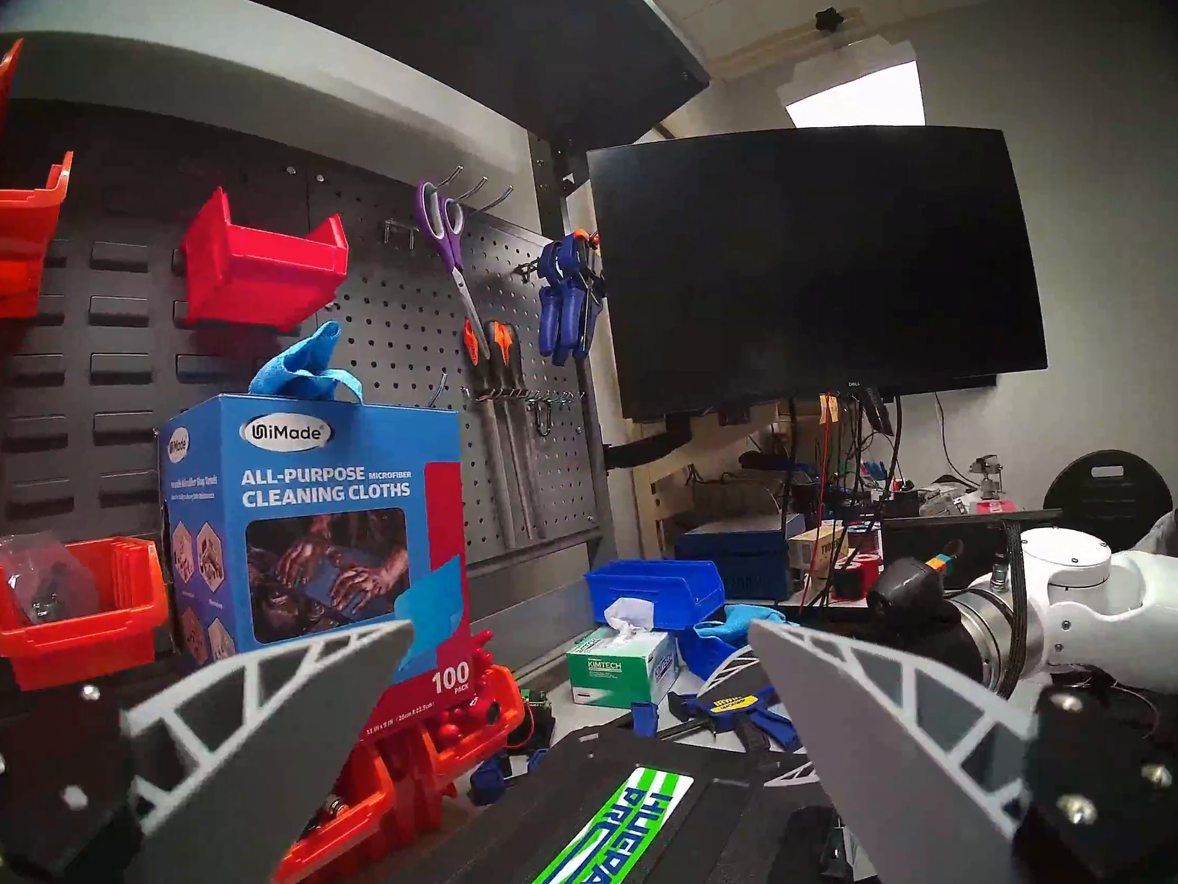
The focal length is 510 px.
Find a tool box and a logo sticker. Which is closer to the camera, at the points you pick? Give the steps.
Tool box: pixel (652, 876), depth ≈ 24.6 cm
Logo sticker: pixel (280, 431), depth ≈ 29.8 cm
Depths: 24.6 < 29.8
Closer: tool box
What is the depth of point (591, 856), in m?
0.266
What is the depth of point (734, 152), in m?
0.621
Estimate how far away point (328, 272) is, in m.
0.399
